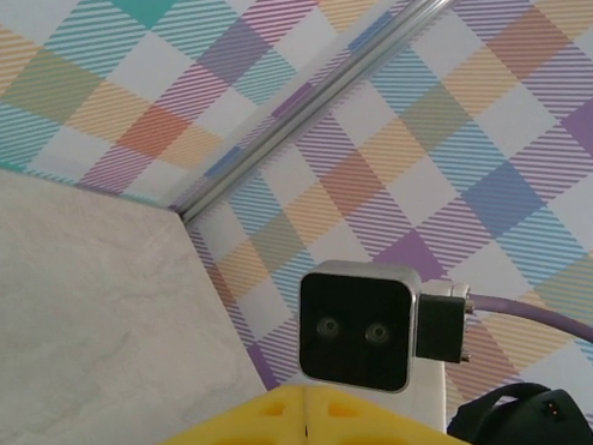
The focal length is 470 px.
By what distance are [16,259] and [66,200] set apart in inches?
6.05

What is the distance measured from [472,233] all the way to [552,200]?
0.402 ft

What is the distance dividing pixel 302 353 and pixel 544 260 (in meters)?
0.62

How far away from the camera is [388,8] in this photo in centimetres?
79.8

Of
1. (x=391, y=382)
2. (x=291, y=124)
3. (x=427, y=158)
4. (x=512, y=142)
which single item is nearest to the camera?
(x=391, y=382)

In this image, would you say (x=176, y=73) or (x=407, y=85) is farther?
(x=407, y=85)

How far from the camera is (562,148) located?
69.1cm

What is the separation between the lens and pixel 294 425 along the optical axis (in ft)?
0.24

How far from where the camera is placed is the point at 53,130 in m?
0.64

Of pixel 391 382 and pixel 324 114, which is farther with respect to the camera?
pixel 324 114

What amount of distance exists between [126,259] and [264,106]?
35.6cm

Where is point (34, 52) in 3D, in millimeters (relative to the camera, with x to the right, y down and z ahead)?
(-296, -192, 535)

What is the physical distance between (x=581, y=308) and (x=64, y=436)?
2.170ft

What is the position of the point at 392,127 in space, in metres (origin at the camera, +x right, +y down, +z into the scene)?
(0.166, -0.164, 0.819)

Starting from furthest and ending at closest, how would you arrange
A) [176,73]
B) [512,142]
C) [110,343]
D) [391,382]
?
[512,142] > [176,73] > [110,343] > [391,382]

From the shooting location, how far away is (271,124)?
0.89 meters

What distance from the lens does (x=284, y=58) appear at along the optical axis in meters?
0.76

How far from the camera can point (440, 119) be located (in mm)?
782

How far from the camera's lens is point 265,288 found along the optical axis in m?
0.88

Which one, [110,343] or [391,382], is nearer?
[391,382]

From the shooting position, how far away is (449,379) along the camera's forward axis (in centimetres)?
71.6

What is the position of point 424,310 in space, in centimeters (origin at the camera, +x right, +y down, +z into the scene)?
(4.5, 3.1, 16.4)

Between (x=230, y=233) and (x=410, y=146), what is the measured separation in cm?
38.2
